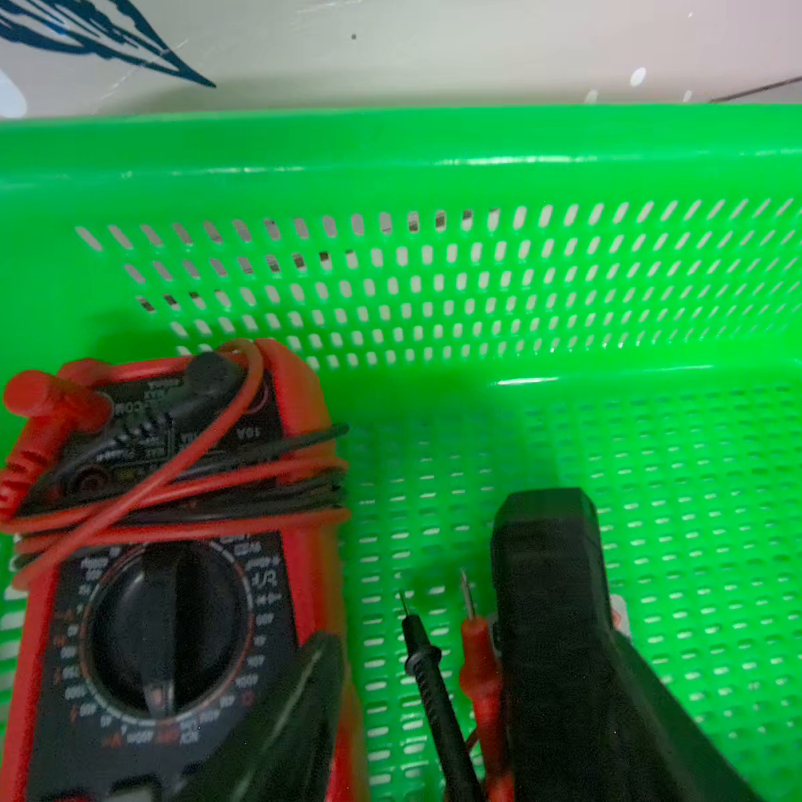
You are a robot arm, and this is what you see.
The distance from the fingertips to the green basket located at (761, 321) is 0.174 m.
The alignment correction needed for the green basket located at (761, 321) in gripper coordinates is 0.123 m right and 0.030 m up.
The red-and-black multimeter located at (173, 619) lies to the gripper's left.
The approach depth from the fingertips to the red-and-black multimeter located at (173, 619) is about 0.011 m.
